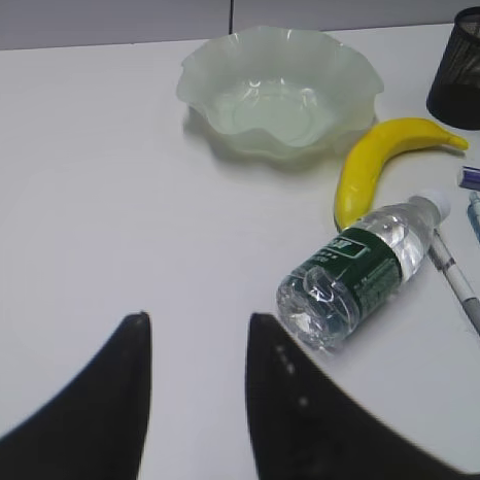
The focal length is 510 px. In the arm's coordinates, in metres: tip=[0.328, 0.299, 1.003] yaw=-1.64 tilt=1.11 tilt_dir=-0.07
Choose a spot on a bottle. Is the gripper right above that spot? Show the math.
Bottle: at (357, 279)
Spot straight below the gripper: below the picture
Offset right in the picture: about 0.113 m
Offset up in the picture: about 0.146 m
Picture right, in the arm's axes = (cos(yaw), sin(yaw)) = (cos(-1.64), sin(-1.64)) = (-0.069, -0.998)
Picture up, in the arm's axes = (-sin(yaw), cos(yaw)) = (0.998, -0.069)
Move = offset right * picture right + offset up * picture up = 0.113 * (-0.069, -0.998) + 0.146 * (0.998, -0.069) = (0.138, -0.123) m
Target = tip + move = (0.328, 0.299) + (0.138, -0.123) = (0.466, 0.176) m
Distance to move = sqrt(0.138^2 + (-0.123)^2) = 0.185 m
Lined up (within 0.02 m)? 0.185 >= 0.02, so no
